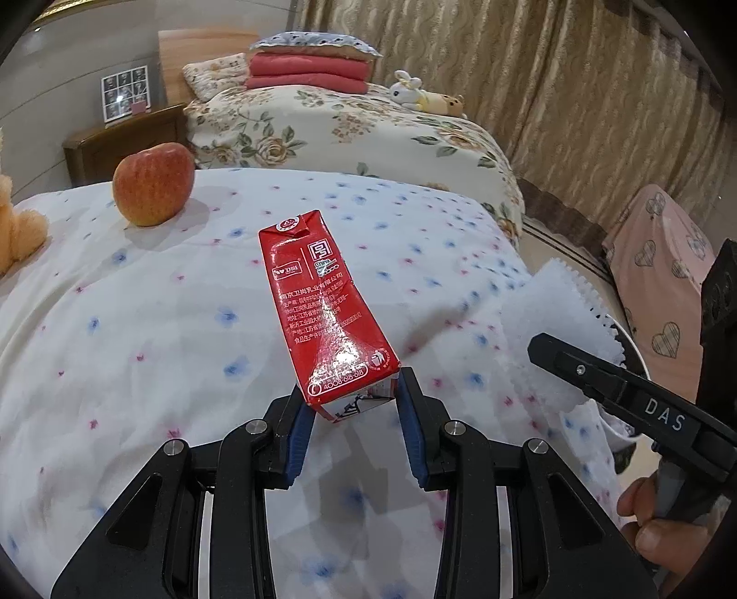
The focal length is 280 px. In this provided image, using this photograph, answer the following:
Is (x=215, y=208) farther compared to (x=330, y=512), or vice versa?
(x=215, y=208)

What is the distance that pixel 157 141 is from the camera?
827 mm

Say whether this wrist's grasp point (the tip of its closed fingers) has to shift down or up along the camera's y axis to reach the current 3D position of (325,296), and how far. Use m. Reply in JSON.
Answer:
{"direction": "up", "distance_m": 0.037}

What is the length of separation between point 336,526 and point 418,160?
2.896 ft

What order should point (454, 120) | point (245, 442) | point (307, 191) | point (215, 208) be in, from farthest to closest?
point (454, 120)
point (307, 191)
point (215, 208)
point (245, 442)

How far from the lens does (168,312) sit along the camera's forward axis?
16.4 cm

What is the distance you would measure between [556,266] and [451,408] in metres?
0.104

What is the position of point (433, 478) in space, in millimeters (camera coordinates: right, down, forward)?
(21, 46, 63)

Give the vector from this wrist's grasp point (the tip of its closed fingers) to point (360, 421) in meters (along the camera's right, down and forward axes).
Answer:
(0.003, 0.028, 0.011)

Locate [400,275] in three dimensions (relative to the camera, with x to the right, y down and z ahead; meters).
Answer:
(0.036, -0.022, 0.227)

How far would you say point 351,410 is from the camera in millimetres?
95

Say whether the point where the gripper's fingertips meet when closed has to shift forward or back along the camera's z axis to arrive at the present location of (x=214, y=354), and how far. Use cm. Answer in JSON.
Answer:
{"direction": "forward", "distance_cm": 2.1}

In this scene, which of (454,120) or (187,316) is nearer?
(187,316)

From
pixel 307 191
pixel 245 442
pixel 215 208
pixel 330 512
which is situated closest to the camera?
pixel 245 442

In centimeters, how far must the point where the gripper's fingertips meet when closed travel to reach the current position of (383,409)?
3.4

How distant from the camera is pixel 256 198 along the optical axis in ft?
0.919

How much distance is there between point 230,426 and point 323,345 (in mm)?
80

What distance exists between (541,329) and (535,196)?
198.8 cm

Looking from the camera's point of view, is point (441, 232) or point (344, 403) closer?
point (344, 403)

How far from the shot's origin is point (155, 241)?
0.209 meters

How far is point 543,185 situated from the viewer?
59.50 inches

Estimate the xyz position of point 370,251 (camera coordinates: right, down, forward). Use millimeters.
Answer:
(13, -44, 243)

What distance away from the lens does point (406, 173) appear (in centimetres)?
79.7

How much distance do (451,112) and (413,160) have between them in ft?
1.886

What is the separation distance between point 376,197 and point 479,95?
5.813 feet

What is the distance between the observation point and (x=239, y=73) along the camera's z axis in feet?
3.495

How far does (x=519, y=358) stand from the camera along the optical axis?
0.151 m
